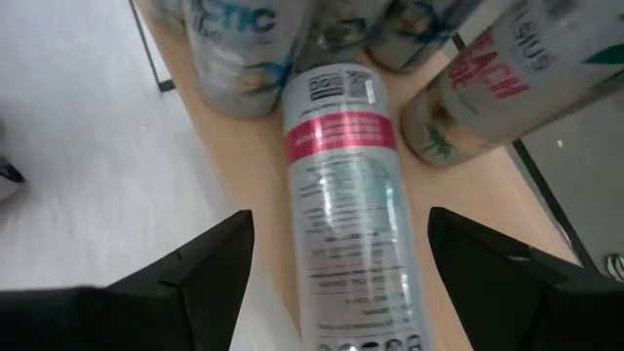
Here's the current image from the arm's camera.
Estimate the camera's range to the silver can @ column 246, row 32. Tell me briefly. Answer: It's 117mm away.
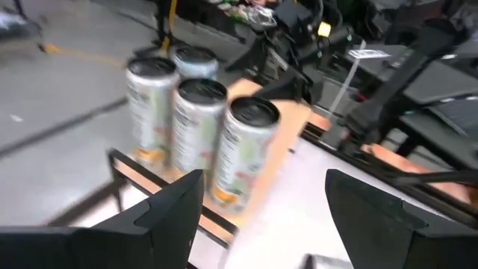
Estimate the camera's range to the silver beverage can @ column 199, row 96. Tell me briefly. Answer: It's 246mm away.
